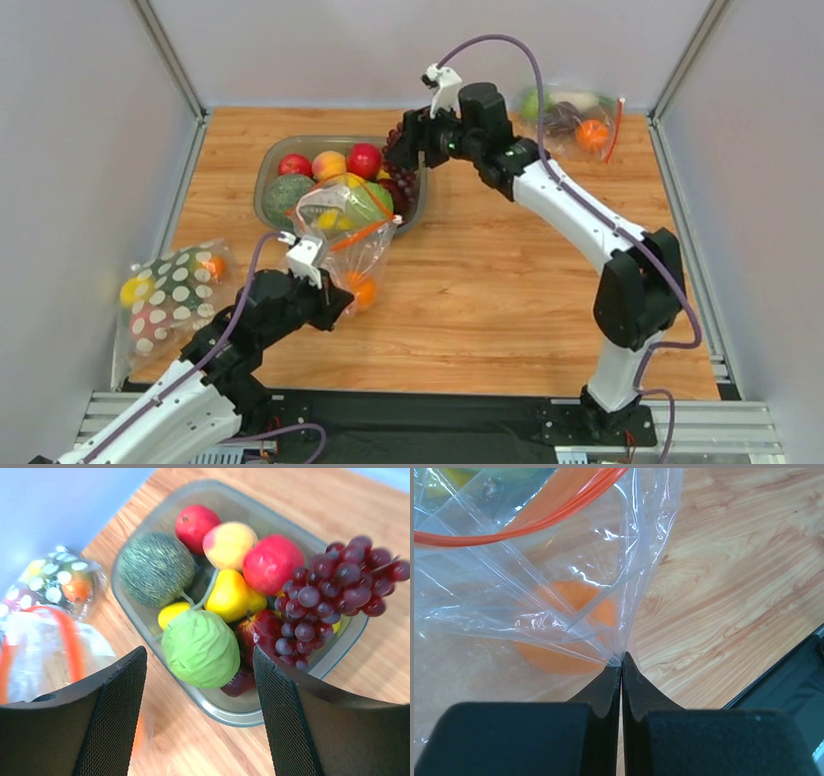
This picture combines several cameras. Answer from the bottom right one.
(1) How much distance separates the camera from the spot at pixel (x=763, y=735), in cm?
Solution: Approx. 3.1 cm
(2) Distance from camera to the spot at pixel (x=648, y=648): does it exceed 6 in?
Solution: Yes
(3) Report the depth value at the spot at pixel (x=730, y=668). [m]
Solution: Approx. 0.333 m
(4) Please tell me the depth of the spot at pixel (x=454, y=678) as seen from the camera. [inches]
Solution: Approx. 9.0 in
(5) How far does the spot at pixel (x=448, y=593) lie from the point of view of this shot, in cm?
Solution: Approx. 23.7 cm
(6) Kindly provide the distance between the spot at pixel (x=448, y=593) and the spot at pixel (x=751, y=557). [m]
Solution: Approx. 0.409 m
